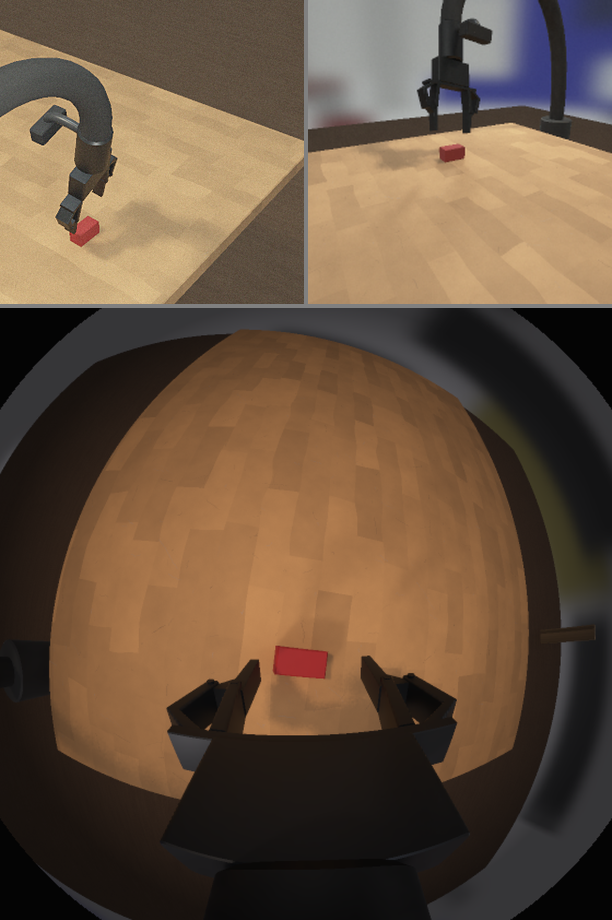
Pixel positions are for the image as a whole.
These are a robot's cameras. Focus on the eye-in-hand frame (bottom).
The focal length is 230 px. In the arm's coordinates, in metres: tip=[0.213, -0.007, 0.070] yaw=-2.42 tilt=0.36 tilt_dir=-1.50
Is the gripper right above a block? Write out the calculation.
Block: pixel (300, 662)
Spot straight below the gripper: (302, 665)
Gap right in the image ≈ -0.002 m
Gap up in the image ≈ 0.002 m
Image right, in the arm's axes = (cos(yaw), sin(yaw)) = (cos(-2.42), sin(-2.42)) = (-0.751, -0.661)
Image up, in the arm's axes = (-sin(yaw), cos(yaw)) = (0.661, -0.751)
Move = gap right × image right + gap up × image up = -0.002 × (-0.751, -0.661) + 0.002 × (0.661, -0.751) = (0.003, 0.000) m
Goal = tip + move = (0.213, -0.007) + (0.003, 0.000) = (0.216, -0.007) m
Distance to move = √(0.003² + 0.000²) = 0.003 m
Lined up (within 0.02 m)? 0.003 < 0.02, so yes
